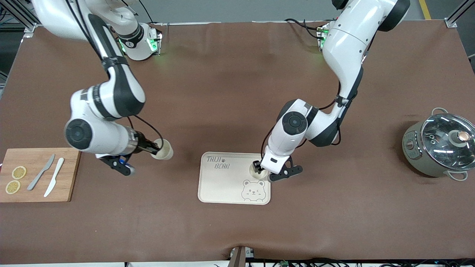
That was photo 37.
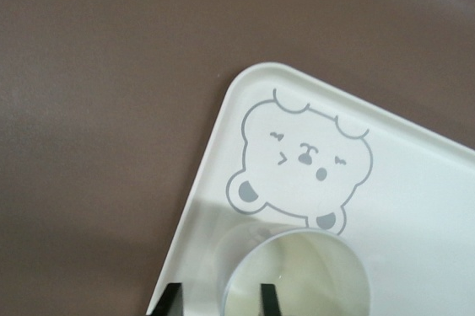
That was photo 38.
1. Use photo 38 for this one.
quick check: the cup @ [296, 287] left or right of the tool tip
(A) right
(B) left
A
